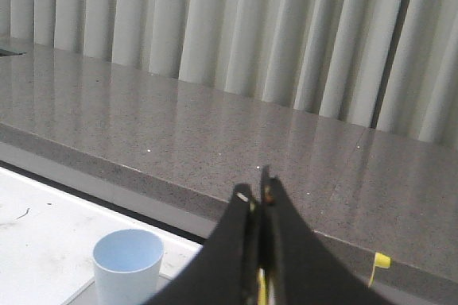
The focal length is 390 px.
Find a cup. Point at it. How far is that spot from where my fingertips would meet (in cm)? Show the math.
Where the fingertips would meet: at (262, 212), depth ~ 11.7 cm
Cup: at (128, 255), depth ~ 45.7 cm
Forward = object depth - fingertip depth = 45.7 - 11.7 = 34.0 cm
Right of the fingertips ~ -14.6 cm
Down from the fingertips ~ 14.2 cm
Straight-line distance = sqrt(forward**2 + right**2 + down**2) = sqrt(34.0**2 + (-14.6)**2 + 14.2**2) = 39.6 cm
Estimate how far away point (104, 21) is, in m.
1.469
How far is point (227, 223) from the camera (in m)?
0.088
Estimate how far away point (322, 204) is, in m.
0.647
